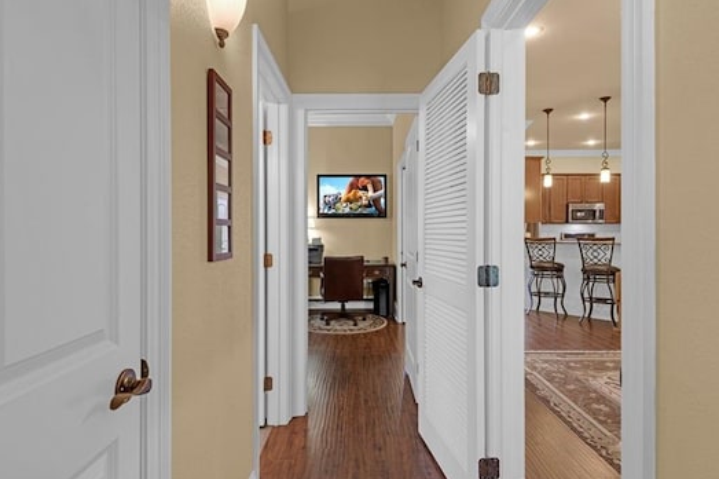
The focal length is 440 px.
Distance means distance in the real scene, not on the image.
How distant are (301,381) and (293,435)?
0.35 m

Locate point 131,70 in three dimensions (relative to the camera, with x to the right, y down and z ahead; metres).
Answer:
(-0.47, -0.35, 0.91)

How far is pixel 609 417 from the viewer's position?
284 cm

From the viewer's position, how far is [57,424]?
2.25 feet

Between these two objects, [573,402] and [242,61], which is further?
[573,402]

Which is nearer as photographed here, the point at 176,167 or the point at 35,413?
the point at 35,413

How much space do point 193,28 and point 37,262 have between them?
0.86 metres

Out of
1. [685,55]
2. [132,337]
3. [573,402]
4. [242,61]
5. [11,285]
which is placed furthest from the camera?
[573,402]

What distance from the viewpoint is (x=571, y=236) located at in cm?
788

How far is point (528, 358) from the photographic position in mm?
4165

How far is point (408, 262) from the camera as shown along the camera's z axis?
375 centimetres

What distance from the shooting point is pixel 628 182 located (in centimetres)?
89

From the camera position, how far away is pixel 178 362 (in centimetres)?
113

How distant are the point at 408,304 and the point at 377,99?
1924 millimetres

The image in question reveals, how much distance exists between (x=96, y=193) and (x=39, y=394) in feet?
1.13

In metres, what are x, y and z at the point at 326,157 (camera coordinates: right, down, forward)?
(-0.50, -1.25, 6.75)

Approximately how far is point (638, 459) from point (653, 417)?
0.33 feet

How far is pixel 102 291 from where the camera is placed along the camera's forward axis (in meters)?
0.83

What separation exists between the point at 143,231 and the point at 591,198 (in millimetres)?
8466

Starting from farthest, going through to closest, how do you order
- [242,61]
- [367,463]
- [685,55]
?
1. [367,463]
2. [242,61]
3. [685,55]

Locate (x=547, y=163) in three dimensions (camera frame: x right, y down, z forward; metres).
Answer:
(2.89, -1.17, 6.79)

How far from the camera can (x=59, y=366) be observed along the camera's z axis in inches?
27.6

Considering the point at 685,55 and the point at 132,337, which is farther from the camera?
the point at 132,337
